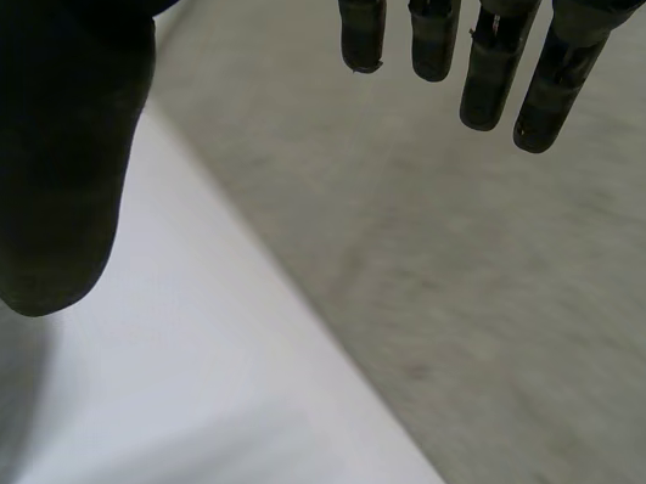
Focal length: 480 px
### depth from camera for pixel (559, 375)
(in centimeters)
~57.5 centimeters

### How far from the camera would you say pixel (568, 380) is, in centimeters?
~56.9 centimeters

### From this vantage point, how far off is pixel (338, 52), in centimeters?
~75.1 centimeters

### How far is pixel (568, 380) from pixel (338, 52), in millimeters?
~569 millimeters

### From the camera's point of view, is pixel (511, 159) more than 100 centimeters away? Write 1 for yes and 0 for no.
0

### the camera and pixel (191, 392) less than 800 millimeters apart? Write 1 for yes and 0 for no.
1

